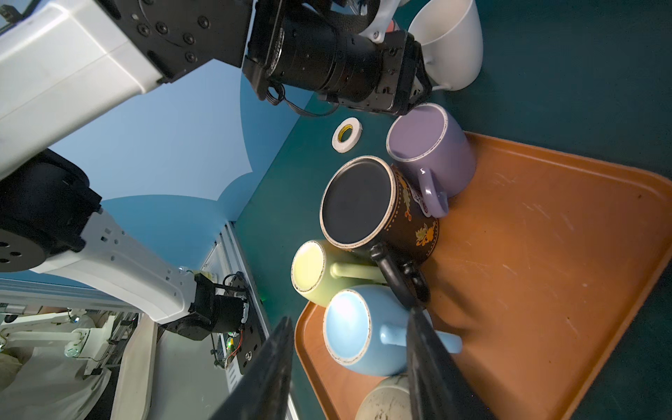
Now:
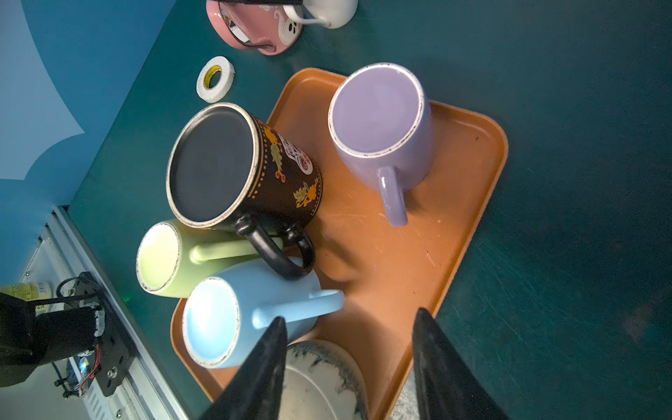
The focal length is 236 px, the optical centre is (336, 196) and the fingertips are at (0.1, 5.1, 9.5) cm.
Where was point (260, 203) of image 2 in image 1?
[388, 237]
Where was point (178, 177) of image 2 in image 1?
[329, 207]
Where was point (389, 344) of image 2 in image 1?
[515, 414]
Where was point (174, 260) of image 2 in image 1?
[319, 271]
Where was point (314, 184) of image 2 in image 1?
[432, 227]
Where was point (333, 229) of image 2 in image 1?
[449, 273]
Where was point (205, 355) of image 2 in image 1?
[340, 353]
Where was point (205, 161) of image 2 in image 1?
[350, 198]
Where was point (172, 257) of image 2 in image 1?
[318, 268]
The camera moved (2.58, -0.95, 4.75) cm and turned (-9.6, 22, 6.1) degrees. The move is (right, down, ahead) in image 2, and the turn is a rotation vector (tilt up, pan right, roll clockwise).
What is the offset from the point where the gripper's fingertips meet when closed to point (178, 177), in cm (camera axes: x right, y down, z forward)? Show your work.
Match in image 1: (329, 207)
Lens distortion: small
Corrected for the turn = (329, 207) rotated by (9.6, -22, -6.1) degrees = (231, 172)
Shift in x = 231 - 178 = 53 px
Pixels from centre = 231 - 336 = -105 px
Depth = (focal length * move right - pixels from centre * move ahead) / shift = (236 * 2.58 - (-105) * 4.75) / 53 = (608.88 - (-498.75)) / 53 = 1107.63 / 53 = 20.9 cm
Right of the camera = (x - centre x) * depth / focal length = (178 - 336) * 20.9 / 236 = -14.0 cm
Down from the camera = (y - centre y) * depth / focal length = (177 - 196) * 20.9 / 236 = -1.7 cm
From the fingertips = (right, down, depth) - fingertips = (-14.0, -1.7, 20.9) - (0.1, 5.1, 9.5) = (-14.1, -6.8, 11.4) cm
Between the fingers? no
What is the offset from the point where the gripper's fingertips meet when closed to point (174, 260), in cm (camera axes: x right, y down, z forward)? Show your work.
Match in image 1: (319, 271)
Lens distortion: small
Corrected for the turn = (319, 271) rotated by (9.6, -22, -6.1) degrees = (230, 241)
Shift in x = 230 - 174 = 56 px
Pixels from centre = 230 - 336 = -106 px
Depth = (focal length * move right - pixels from centre * move ahead) / shift = (236 * 2.58 - (-106) * 4.75) / 56 = (608.88 - (-503.5)) / 56 = 1112.38 / 56 = 19.9 cm
Right of the camera ≈ -13.8 cm
Down from the camera ≈ 5.0 cm
From the fingertips = (right, down, depth) - fingertips = (-13.8, 5.0, 19.9) - (0.1, 5.1, 9.5) = (-13.9, -0.1, 10.4) cm
Between the fingers? no
